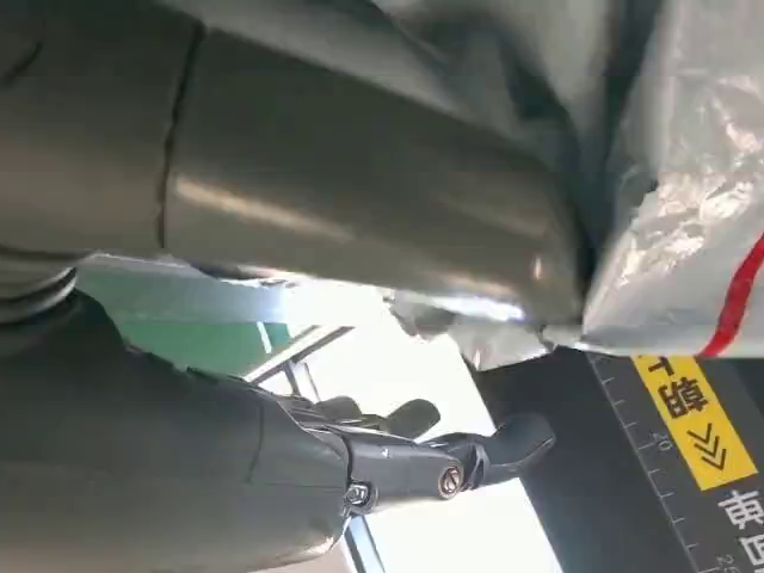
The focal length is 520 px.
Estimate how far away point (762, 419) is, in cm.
20.3
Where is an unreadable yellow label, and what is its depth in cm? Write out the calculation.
Position in the image: (681, 390)
Endpoints: (669, 429), (719, 402)
Apparent size = sqrt((719 - 669)**2 + (429 - 402)**2) = 57 px
Real size ~ 2.3 cm
Distance from the camera = focal length * real size / apparent size = 520 * 2.3 / 57 = 21.0 cm
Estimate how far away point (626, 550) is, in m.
0.220
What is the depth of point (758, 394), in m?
0.204
